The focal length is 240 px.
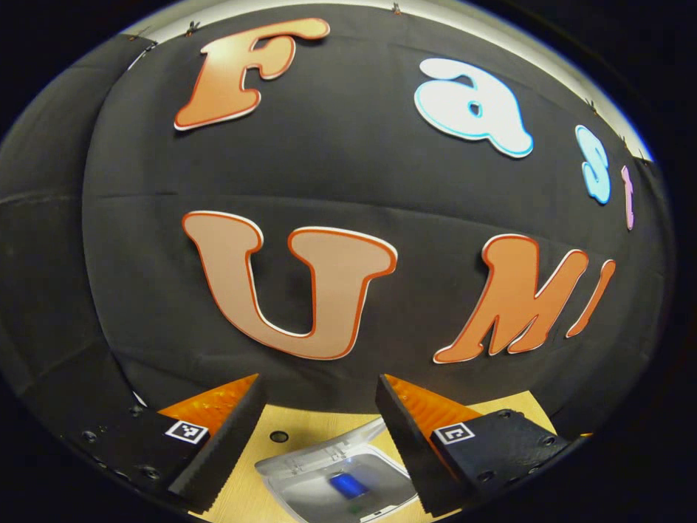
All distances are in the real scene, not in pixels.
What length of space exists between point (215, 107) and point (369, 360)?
2.009 ft

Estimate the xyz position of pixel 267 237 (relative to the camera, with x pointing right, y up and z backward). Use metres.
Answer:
(-0.122, 0.042, -0.343)

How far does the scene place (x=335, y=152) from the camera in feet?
1.026

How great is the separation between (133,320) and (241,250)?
35.5cm

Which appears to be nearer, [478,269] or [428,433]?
[428,433]

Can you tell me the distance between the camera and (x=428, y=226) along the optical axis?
0.341m

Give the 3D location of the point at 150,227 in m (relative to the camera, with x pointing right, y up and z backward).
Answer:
(-0.365, 0.078, -0.323)

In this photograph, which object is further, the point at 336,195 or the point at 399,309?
the point at 399,309

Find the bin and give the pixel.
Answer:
(339, 482)

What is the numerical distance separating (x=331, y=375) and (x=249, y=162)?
499 millimetres

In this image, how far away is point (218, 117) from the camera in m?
0.281

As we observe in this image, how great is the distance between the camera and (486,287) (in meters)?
0.369

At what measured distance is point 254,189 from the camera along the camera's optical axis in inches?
12.69

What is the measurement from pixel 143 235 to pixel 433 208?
1.692 feet

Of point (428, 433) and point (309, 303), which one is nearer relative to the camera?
point (428, 433)

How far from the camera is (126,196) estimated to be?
28.5 centimetres

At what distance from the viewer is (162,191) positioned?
30.8 cm

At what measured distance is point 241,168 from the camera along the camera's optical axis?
31.1cm
